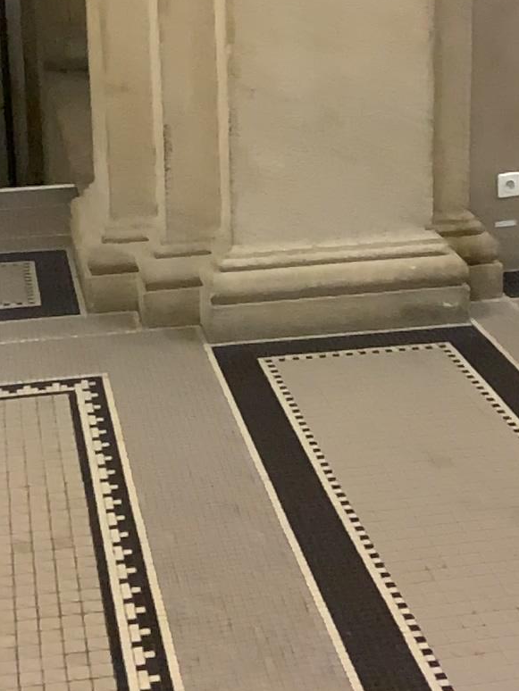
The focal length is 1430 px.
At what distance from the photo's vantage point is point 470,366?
413 cm

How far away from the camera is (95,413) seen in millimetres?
3880

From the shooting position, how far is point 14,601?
300 centimetres

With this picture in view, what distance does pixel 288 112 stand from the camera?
4.22 metres

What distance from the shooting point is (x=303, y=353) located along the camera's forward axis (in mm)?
4248

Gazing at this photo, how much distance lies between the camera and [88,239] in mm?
4800

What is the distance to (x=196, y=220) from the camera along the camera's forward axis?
4.40 meters

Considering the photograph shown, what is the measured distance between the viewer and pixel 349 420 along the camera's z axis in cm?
380

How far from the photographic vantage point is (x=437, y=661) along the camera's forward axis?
2.77 m

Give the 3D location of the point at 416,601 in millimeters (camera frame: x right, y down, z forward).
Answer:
(316, 509, 2983)
